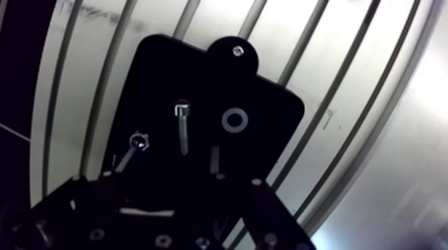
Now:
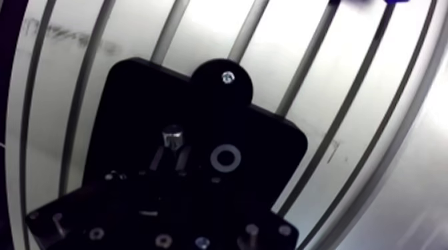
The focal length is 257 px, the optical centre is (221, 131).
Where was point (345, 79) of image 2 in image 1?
[337, 56]
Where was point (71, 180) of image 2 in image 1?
[95, 143]
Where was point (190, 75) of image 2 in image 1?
[206, 49]
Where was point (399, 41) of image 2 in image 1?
[387, 25]
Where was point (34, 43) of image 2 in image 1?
[67, 21]
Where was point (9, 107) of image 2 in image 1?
[39, 78]
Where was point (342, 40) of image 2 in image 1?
[335, 23]
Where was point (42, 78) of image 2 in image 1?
[74, 51]
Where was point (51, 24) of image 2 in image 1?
[84, 5]
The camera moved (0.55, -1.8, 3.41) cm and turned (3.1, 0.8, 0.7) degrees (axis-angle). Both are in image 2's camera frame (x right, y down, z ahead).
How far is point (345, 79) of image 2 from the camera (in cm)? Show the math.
In image 1: (337, 56)
Lens distortion: too large to triangulate
Depth by eye ≈ 18.4 cm
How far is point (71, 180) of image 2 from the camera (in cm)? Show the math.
In image 1: (95, 143)
Lens distortion: too large to triangulate
Depth by eye ≈ 19.9 cm
